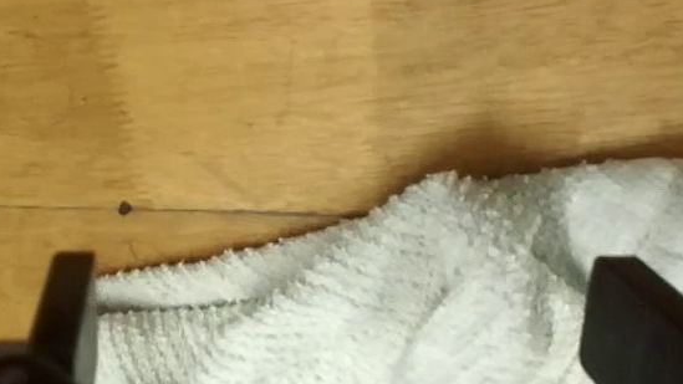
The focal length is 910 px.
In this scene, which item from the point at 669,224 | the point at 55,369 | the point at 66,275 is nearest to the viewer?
the point at 55,369

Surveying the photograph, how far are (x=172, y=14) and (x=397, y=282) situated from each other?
10.3cm

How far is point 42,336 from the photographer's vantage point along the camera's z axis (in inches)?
4.86

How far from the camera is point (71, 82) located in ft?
0.96

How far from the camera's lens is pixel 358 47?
25.7cm

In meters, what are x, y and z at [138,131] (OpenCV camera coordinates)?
(-0.066, -0.020, 0.293)

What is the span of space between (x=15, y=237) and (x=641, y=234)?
0.22 meters

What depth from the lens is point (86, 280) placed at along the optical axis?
0.463 ft

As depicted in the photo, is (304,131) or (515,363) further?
(304,131)

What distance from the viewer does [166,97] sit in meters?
0.28

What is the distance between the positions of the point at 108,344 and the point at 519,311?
0.461 feet

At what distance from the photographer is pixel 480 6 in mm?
242

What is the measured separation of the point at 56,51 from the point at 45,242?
0.08 metres

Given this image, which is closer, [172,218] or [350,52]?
[350,52]

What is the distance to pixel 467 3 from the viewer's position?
0.24 meters

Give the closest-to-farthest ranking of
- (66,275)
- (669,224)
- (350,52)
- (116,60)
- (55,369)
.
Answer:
(55,369) → (66,275) → (669,224) → (350,52) → (116,60)

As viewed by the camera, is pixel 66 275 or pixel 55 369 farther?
pixel 66 275

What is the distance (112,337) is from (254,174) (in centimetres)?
7.5

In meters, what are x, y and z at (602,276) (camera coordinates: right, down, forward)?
(0.043, 0.014, 0.165)

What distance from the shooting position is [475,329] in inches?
9.15

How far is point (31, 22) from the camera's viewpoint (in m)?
0.29

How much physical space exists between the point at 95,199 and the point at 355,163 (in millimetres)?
98

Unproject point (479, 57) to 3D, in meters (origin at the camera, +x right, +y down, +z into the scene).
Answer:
(0.035, -0.035, 0.248)
